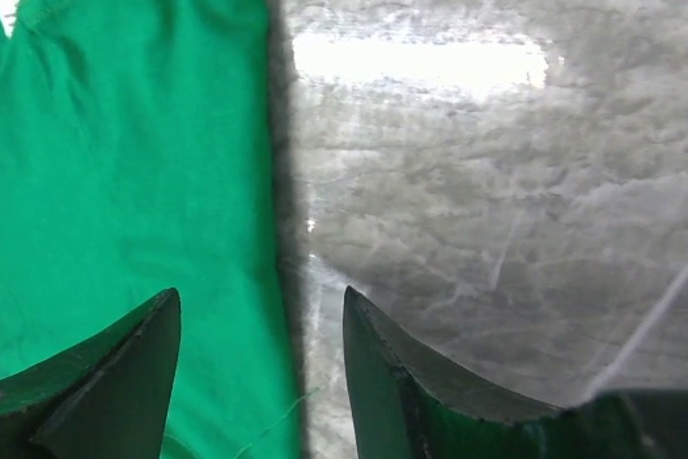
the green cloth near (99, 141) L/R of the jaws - left
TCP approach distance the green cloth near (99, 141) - 65 mm
